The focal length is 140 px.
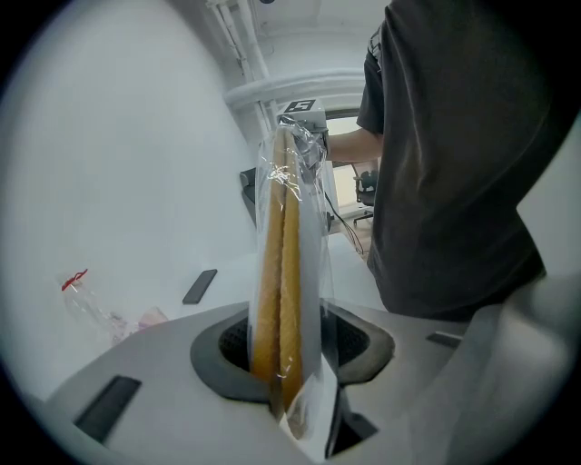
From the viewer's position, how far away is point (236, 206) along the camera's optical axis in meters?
1.02

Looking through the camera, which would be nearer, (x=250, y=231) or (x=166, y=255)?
(x=166, y=255)

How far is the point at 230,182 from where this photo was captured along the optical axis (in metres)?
0.99

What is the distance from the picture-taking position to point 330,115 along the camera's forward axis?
1.77m

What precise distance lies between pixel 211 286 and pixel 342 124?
2.77 meters

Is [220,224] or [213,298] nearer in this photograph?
[213,298]

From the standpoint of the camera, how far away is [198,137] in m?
0.62

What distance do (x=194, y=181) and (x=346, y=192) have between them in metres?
2.45

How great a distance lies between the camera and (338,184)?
2.36 m

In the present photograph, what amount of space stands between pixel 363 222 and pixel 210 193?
2157mm

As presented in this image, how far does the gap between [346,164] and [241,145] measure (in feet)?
5.77

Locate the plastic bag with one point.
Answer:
(309, 272)

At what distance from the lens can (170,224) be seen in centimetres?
39.6

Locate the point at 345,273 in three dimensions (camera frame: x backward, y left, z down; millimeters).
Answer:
(-350, -146, 111)

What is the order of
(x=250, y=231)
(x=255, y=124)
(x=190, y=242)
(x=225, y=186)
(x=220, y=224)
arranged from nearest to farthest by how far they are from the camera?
(x=190, y=242) → (x=220, y=224) → (x=225, y=186) → (x=250, y=231) → (x=255, y=124)

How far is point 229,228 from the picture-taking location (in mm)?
841

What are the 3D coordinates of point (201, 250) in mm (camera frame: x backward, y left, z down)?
(-544, 397, 76)

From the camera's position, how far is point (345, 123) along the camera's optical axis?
74.47 inches
